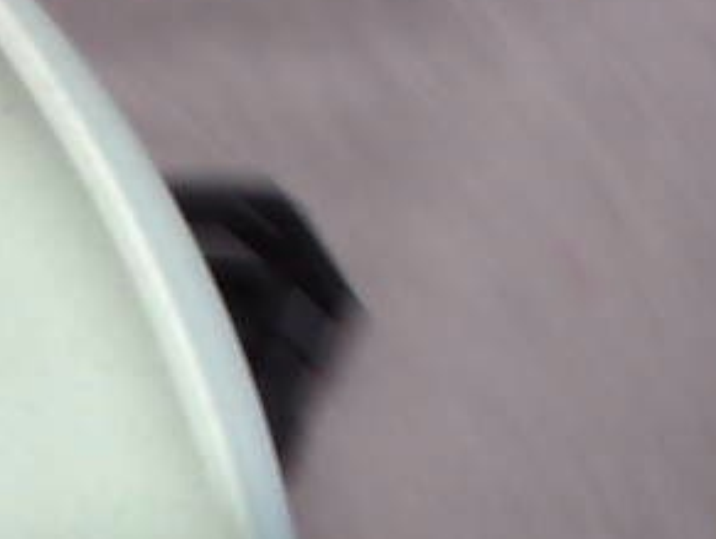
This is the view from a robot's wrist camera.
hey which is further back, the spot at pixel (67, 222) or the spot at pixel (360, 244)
the spot at pixel (360, 244)
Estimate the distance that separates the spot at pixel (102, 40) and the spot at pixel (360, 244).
0.297 m
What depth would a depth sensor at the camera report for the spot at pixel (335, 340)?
0.497 m
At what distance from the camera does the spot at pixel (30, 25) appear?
0.109 m
